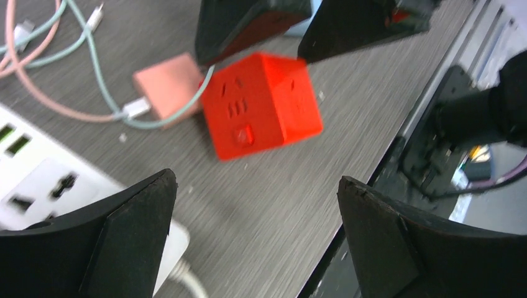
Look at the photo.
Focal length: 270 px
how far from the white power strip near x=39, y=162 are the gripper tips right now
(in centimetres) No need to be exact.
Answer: 12 centimetres
